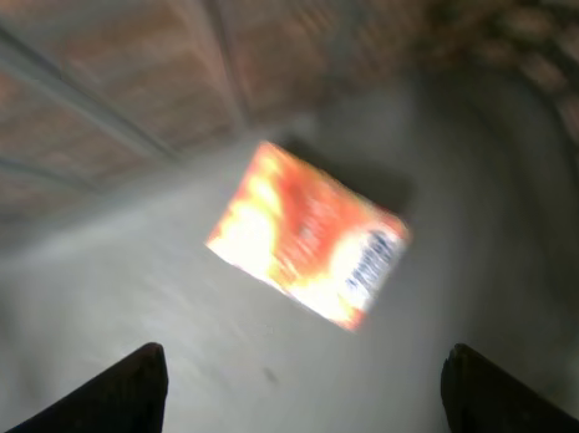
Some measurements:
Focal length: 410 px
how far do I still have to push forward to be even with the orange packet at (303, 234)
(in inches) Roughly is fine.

3

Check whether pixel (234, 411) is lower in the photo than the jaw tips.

yes

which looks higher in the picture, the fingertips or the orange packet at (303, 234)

the orange packet at (303, 234)

